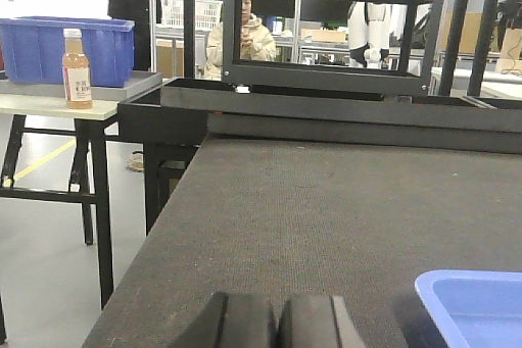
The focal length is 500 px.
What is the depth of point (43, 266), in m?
2.169
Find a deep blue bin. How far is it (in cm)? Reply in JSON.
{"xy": [36, 55], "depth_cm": 130.0}
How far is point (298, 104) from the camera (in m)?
0.917
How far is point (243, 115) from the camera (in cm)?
91.8
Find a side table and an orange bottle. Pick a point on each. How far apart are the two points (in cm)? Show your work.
Side table: at (35, 101), depth ≈ 125.6 cm
Orange bottle: at (78, 68), depth ≈ 119.5 cm
Gap across the image ≈ 14.3 cm
Depth gap = 125.6 − 119.5 = 6.1 cm
Distance = √(gap across the image² + depth gap²) = √(14.3² + 6.1²) = 15.5 cm
